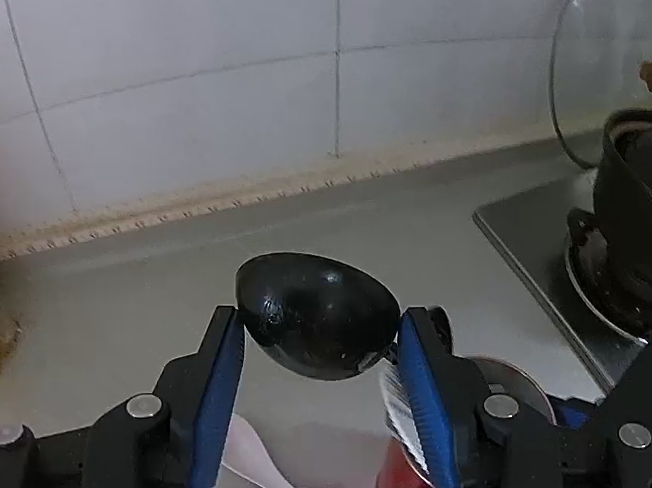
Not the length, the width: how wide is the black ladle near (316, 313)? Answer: roughly 43 mm
